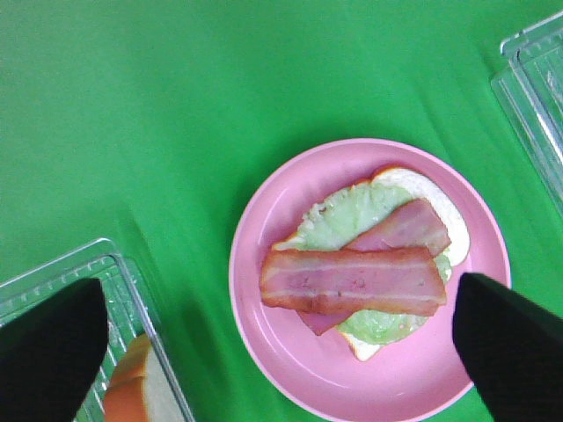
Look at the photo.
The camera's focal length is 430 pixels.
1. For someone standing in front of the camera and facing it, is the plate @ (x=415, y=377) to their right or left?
Left
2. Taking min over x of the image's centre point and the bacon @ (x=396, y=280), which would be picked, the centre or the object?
The centre
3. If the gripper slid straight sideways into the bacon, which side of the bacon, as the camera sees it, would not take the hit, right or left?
Right
